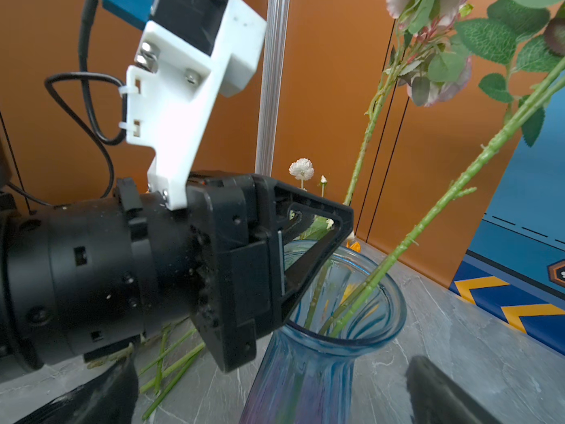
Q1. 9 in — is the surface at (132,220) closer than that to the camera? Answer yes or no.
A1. Yes.

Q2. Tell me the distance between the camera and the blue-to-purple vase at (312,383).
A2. 7.3 in.

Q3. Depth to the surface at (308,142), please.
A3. 31.8 in.

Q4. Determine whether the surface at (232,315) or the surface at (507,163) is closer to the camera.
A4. The surface at (232,315).

